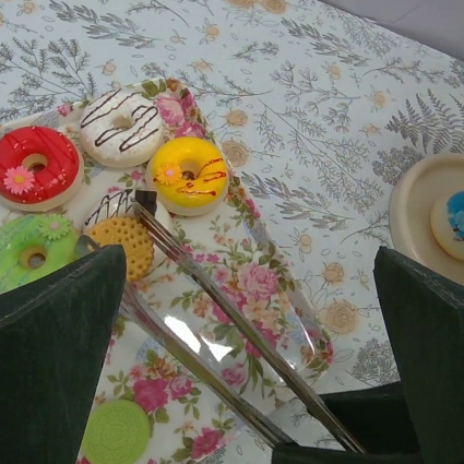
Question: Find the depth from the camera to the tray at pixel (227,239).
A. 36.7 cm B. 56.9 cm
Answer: A.

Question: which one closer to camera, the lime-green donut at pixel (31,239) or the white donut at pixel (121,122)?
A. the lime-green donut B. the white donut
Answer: A.

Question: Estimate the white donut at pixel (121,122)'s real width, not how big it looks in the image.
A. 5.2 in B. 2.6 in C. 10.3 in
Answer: B.

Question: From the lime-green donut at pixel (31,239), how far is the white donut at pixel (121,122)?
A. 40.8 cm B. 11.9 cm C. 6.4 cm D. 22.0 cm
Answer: B.

